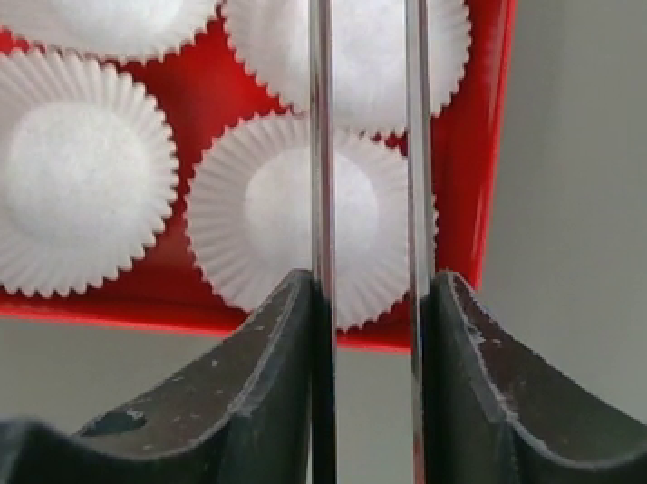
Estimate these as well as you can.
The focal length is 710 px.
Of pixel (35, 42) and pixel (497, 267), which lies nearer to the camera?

pixel (35, 42)

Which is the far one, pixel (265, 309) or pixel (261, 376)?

pixel (265, 309)

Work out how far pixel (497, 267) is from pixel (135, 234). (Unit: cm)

approximately 12.9 cm

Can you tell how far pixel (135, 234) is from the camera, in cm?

approximately 22.9 cm

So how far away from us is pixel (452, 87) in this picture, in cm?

approximately 23.0 cm

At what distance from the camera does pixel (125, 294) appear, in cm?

approximately 24.0 cm

